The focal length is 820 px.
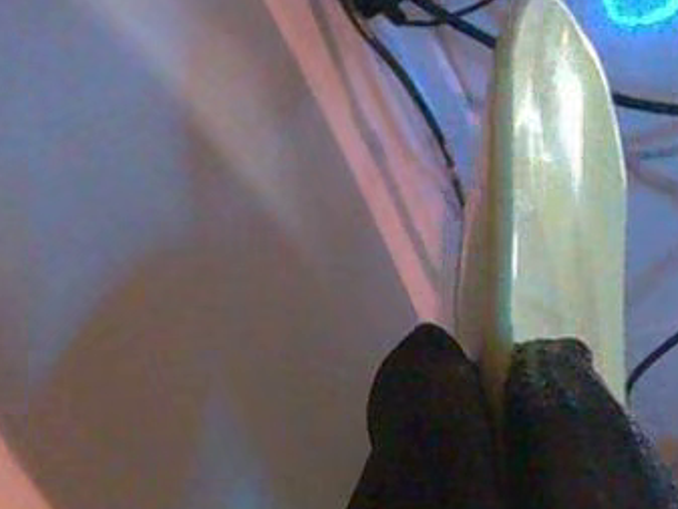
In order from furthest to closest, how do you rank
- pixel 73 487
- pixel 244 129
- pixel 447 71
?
pixel 447 71 → pixel 244 129 → pixel 73 487

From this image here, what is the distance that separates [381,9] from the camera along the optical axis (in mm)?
485

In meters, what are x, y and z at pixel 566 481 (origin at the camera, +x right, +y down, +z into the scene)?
(0.019, 0.019, 0.065)

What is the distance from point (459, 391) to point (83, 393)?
0.164 feet

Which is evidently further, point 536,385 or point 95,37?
point 95,37

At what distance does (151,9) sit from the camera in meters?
0.18

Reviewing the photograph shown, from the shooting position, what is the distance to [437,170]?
52.3 centimetres

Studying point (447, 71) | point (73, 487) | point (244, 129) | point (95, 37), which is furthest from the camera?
point (447, 71)

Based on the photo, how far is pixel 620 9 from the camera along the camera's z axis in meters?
0.50

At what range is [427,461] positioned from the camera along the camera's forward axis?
0.226 feet

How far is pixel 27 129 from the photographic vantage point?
11.7cm

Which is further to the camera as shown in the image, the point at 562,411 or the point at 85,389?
the point at 85,389

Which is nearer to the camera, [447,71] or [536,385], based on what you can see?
[536,385]

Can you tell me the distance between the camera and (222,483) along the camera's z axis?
0.391ft

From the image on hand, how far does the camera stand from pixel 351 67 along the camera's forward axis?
15.59 inches

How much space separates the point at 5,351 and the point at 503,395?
56 millimetres

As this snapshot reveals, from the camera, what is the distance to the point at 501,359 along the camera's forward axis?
0.09 metres

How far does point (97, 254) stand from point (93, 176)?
0.01m

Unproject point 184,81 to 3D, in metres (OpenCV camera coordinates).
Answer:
(-0.032, -0.036, 0.179)

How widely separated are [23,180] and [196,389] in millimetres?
38

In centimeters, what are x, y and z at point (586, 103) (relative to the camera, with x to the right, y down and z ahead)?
(5.4, -3.3, 17.5)

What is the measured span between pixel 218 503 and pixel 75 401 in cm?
2.7

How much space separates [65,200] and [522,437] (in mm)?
74
